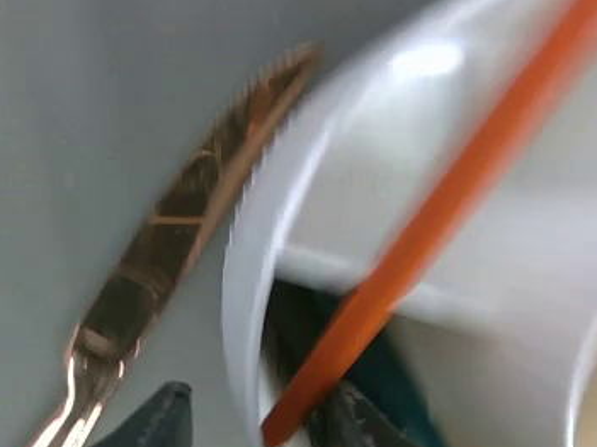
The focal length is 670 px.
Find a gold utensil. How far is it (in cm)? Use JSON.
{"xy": [169, 242], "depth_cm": 19.9}
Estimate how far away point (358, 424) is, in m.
0.116
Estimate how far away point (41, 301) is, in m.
0.200
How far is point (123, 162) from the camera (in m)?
0.194
